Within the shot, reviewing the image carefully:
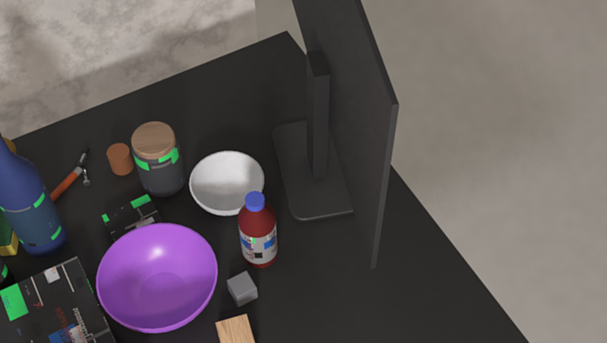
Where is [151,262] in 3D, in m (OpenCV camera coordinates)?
(-0.255, 0.153, 1.304)

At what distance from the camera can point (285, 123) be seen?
1.478 meters

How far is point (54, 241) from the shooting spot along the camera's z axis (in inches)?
51.32

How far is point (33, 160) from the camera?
1.444m

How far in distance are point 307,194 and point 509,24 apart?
167.0cm

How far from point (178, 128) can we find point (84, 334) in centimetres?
45.9

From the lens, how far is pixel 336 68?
113.4 cm

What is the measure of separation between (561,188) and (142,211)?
1.472 m

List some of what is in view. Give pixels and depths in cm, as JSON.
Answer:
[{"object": "bottle", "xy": [258, 231], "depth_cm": 121.4}, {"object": "battery", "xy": [83, 156], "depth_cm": 143.6}]

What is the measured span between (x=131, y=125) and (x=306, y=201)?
38.2 centimetres

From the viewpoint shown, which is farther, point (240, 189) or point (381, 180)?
point (240, 189)

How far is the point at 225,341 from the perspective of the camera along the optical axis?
118.0cm

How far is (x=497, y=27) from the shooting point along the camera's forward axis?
2767 mm

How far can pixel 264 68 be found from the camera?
5.167ft

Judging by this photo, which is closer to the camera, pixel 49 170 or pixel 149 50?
pixel 49 170

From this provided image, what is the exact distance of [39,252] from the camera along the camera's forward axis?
1308 mm

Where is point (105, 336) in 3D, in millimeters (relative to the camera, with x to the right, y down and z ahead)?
(-301, 251, 1181)
